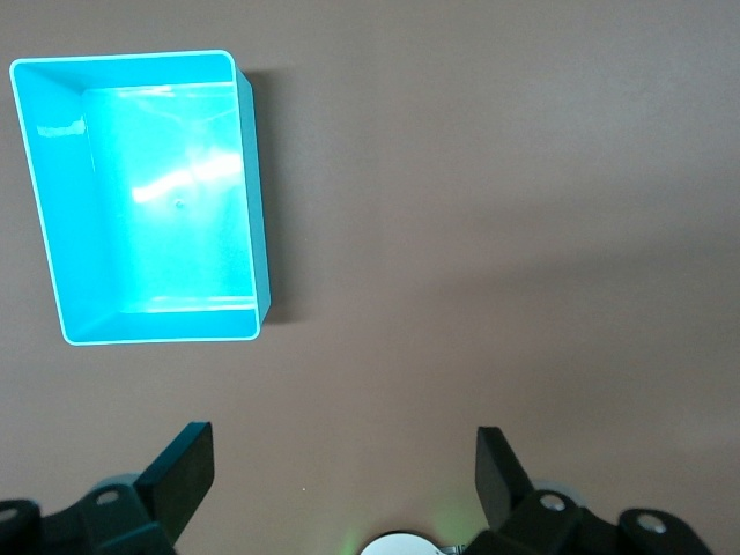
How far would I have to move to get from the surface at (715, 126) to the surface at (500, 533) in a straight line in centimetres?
68.3 cm.
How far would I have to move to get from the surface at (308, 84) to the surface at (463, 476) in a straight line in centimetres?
60.3 cm.
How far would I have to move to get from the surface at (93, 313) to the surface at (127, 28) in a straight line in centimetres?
36.5 cm.
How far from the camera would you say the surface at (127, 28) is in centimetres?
55.4 cm.
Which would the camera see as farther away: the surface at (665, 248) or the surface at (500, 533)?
The surface at (665, 248).
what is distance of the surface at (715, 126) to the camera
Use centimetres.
57.2 cm.
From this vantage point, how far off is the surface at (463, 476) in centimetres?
68.5 cm.
